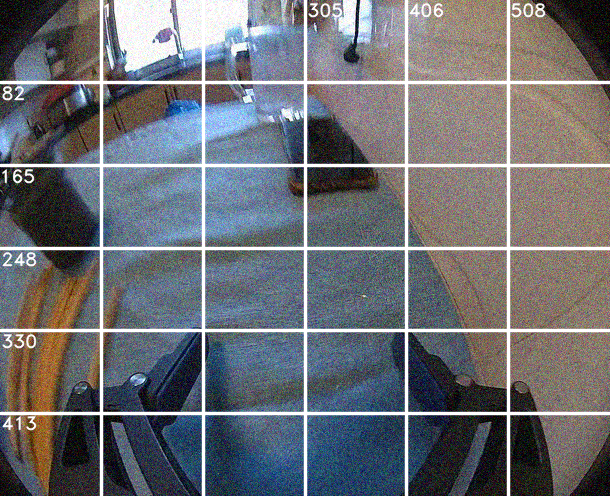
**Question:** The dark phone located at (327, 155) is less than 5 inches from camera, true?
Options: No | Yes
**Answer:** No

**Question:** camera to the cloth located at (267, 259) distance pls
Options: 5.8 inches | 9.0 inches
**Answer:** 5.8 inches

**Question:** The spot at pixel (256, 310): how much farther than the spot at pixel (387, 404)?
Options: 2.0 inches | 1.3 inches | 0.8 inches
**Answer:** 1.3 inches

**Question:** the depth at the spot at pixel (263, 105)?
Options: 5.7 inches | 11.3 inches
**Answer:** 11.3 inches

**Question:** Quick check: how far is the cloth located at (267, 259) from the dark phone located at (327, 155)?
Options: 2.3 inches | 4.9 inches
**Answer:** 4.9 inches

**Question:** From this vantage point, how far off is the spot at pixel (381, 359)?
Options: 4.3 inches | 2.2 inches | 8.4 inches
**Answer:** 4.3 inches

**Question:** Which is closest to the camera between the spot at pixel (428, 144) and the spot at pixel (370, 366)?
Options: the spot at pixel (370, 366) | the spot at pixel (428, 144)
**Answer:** the spot at pixel (370, 366)

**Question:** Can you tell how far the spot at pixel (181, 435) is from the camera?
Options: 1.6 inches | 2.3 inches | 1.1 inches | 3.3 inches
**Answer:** 3.3 inches

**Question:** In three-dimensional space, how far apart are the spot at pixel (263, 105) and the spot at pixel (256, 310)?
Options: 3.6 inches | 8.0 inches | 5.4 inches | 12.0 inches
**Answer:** 12.0 inches

